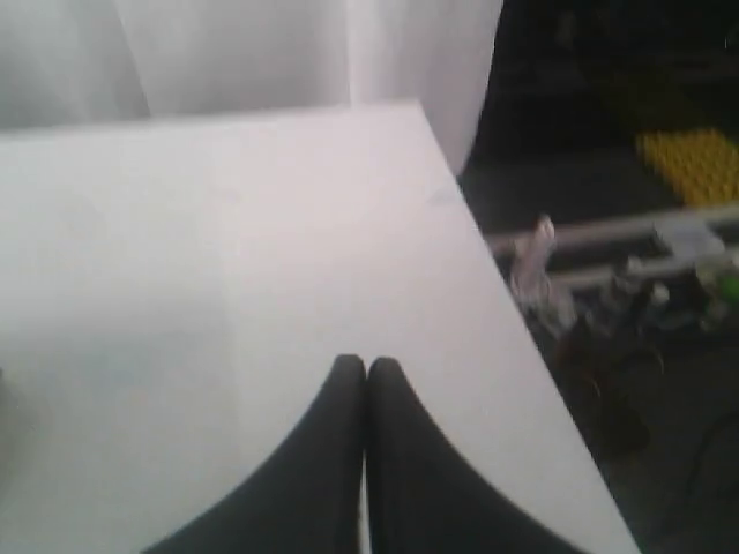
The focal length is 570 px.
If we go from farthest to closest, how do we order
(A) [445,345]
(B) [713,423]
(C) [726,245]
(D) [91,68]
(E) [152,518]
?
(C) [726,245] → (B) [713,423] → (D) [91,68] → (A) [445,345] → (E) [152,518]

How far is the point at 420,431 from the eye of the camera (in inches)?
3.47

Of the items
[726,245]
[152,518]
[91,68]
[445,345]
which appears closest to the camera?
[152,518]

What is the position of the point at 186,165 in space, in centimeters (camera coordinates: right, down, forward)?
(-18.3, -8.7, 57.6)

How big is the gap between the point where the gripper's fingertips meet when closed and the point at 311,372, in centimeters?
32.1

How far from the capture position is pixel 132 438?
398 mm

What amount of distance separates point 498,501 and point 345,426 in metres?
0.03

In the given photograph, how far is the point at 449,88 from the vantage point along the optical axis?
79.0cm

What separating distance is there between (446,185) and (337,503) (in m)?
0.52

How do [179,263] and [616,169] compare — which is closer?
[179,263]

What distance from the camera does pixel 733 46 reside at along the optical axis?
2201 millimetres

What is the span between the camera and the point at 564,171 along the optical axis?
1719 millimetres

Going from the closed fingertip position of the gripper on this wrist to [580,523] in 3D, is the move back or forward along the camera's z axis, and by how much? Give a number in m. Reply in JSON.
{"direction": "forward", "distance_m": 0.246}

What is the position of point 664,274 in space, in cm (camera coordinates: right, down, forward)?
(73.2, 5.6, 141.7)

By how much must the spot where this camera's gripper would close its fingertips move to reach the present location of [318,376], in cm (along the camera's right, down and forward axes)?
(-3.7, 6.3, 31.0)

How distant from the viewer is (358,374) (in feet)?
0.35

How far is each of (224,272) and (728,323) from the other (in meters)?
1.30

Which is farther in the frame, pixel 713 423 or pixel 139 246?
pixel 713 423

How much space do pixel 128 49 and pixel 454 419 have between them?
1.772 ft

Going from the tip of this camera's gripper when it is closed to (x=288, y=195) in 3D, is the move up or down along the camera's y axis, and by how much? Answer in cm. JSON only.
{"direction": "up", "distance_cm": 8.6}

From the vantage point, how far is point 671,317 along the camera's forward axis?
1.36 m

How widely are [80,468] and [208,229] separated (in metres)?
0.22

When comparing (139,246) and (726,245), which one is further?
(726,245)

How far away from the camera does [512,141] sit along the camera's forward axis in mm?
1806

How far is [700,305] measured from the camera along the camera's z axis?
1.39m

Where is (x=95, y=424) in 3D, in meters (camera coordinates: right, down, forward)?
(-0.192, 0.122, 0.404)

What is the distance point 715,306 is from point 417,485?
5.044 feet
